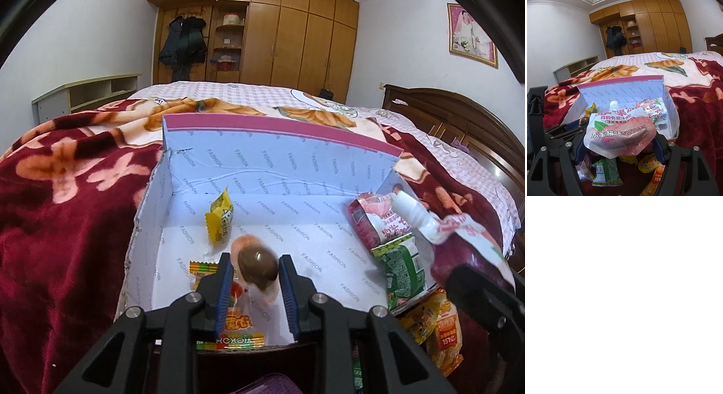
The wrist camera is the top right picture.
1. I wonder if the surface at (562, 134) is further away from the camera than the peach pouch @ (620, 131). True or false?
True.
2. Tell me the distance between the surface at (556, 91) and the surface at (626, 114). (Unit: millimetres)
498
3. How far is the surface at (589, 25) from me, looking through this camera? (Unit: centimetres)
216.7
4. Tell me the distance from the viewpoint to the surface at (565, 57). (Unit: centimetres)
149.7
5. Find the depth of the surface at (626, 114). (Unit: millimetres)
104
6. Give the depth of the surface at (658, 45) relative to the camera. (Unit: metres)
2.280
